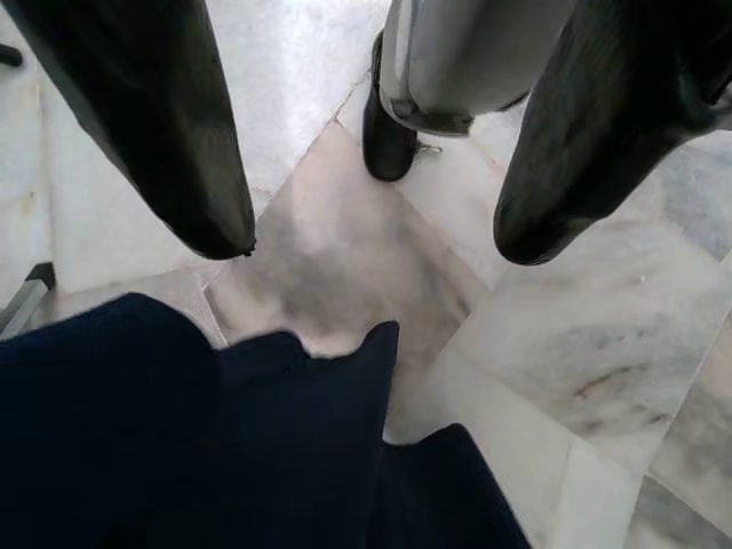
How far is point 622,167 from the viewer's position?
0.065m

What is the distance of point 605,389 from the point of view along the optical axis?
0.641 meters

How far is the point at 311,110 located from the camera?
0.587 meters

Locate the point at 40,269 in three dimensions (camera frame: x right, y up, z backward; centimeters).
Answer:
(-41.6, 1.0, -58.7)

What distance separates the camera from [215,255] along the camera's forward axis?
0.310 feet

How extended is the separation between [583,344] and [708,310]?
0.182m

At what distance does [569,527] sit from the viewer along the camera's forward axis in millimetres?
653

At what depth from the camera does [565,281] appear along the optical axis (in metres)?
0.622

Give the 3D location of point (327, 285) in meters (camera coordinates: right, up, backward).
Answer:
(-0.050, -0.010, -0.601)

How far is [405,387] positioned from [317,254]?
21.1cm

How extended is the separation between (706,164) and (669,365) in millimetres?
278

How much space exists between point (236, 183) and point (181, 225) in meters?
0.015

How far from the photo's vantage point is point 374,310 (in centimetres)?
60.6

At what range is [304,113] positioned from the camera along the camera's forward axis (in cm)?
58.7

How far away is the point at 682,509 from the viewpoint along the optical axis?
0.661 m

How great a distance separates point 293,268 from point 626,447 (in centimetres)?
53.2

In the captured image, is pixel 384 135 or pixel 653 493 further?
pixel 653 493

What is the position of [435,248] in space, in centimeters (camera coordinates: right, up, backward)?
(9.1, 3.8, -60.6)

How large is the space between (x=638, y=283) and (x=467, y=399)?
0.284m
